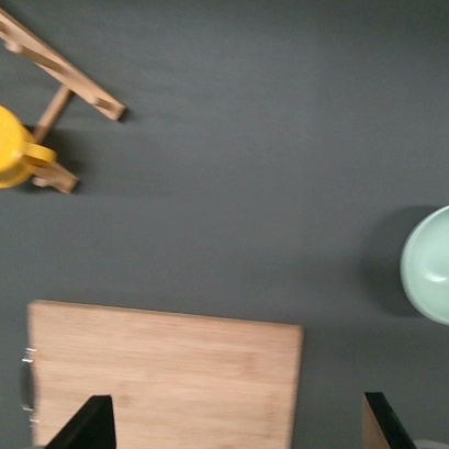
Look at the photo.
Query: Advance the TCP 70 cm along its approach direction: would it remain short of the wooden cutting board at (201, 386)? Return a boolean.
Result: false
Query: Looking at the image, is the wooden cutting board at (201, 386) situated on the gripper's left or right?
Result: left
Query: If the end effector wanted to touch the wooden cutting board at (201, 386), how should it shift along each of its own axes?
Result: left: 7.2 cm, down: 12.9 cm, forward: 36.0 cm
